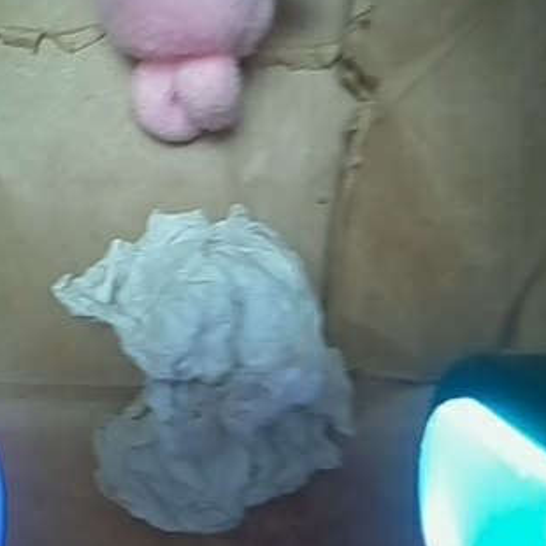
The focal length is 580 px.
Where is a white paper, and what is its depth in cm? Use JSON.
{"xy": [216, 369], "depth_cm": 10.7}
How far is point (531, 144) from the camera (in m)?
0.152
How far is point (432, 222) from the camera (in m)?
0.153
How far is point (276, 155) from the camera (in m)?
0.151
